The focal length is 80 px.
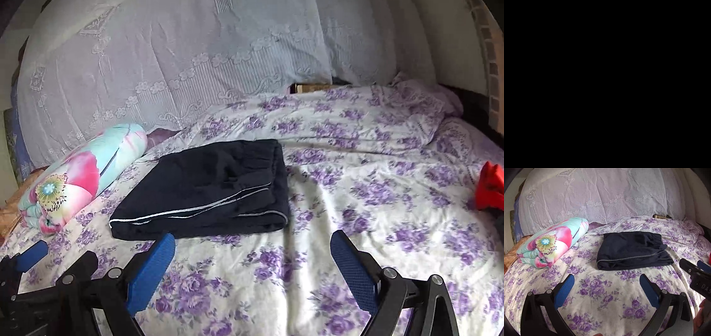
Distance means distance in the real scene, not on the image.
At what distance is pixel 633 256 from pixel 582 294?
0.581 ft

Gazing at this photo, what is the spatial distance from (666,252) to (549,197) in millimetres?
870

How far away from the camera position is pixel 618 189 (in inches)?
16.16

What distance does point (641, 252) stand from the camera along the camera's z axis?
0.780 feet

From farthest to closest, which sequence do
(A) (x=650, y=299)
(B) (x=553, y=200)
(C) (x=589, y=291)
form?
(B) (x=553, y=200) > (C) (x=589, y=291) > (A) (x=650, y=299)

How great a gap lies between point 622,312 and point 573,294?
0.389 feet

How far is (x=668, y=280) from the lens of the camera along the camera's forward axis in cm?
15.8

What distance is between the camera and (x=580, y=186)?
41.2 cm

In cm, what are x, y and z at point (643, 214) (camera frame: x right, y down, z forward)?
(24.2, -25.7, 44.9)

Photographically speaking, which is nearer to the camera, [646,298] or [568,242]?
[646,298]

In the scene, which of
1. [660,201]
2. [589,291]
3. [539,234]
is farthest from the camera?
[660,201]

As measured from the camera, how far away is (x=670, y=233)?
34.1cm

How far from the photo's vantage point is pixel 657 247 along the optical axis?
0.767ft

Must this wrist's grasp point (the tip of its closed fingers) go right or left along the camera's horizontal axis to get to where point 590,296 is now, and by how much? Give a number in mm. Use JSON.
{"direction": "left", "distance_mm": 37}

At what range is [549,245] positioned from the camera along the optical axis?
0.747ft

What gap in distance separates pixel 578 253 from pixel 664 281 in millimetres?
327

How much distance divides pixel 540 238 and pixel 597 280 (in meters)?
0.268

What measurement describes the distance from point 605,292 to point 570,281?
9.7 cm

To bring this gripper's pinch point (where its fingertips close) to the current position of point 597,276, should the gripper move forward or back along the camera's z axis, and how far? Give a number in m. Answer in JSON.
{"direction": "forward", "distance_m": 0.081}

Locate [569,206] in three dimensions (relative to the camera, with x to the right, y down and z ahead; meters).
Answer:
(-0.292, -0.360, 0.491)

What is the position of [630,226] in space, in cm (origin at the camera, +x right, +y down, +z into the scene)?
(13.9, -15.1, 43.3)

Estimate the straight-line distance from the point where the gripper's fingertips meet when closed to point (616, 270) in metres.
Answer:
0.104

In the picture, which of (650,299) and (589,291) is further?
(589,291)

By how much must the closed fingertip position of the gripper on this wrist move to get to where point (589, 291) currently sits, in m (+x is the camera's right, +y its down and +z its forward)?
(-0.042, 0.056, 0.040)

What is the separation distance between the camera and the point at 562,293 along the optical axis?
7.1 centimetres

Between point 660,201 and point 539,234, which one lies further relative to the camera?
point 660,201

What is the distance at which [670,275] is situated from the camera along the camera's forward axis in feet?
0.561
